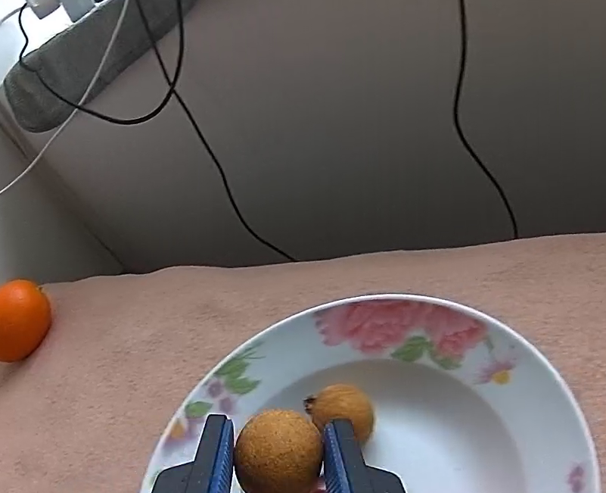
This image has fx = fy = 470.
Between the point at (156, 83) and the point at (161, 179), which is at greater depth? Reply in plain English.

Depth comparison of the point at (156, 83) and the point at (161, 179): the farther is the point at (161, 179).

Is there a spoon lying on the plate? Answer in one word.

No

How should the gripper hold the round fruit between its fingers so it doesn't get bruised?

Gently, with light, even pressure

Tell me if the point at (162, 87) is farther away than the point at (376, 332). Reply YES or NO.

YES

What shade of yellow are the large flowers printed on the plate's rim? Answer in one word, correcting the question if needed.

Pink

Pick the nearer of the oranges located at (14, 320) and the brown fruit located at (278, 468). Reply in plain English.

Checking the oranges located at (14, 320) against the brown fruit located at (278, 468), the one with less depth is the brown fruit.

